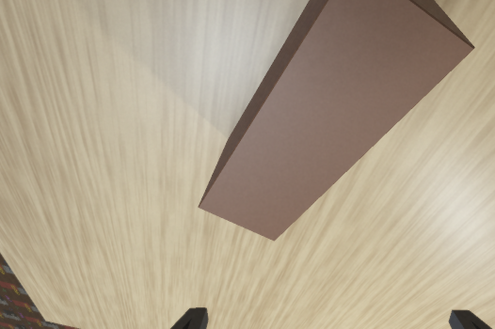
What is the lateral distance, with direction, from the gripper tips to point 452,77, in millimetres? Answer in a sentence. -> Lining my fingers up with point 452,77 takes a sideways move of 92 mm to the right.
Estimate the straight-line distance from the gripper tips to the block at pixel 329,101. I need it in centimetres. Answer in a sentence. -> The gap from the gripper tips to the block at pixel 329,101 is around 8.6 cm.
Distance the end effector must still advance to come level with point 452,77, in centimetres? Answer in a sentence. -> The along-axis distance from the fingertips to point 452,77 works out to 14.3 cm.
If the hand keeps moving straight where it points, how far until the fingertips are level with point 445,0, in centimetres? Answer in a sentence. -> In the gripper's forward direction, the gap from the tips to point 445,0 measures 13.2 cm.
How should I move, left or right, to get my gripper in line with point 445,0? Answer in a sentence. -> Measured against the claw, point 445,0 lies right.
